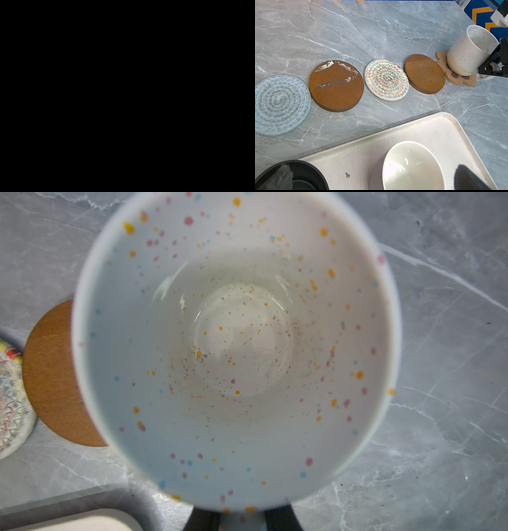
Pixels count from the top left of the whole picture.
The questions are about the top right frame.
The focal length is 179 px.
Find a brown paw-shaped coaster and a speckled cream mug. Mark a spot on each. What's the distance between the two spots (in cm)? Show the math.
Brown paw-shaped coaster: pixel (460, 81), depth ≈ 47.6 cm
Speckled cream mug: pixel (468, 53), depth ≈ 41.5 cm
Gap in the image plane ≈ 6.5 cm
Depth gap = 47.6 - 41.5 = 6.1 cm
Total distance = √(gap in the image plane² + depth gap²) = √(6.5² + 6.1²) = 8.9 cm
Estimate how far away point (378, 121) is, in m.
0.35
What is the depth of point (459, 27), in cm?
64.2
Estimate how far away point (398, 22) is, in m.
0.56
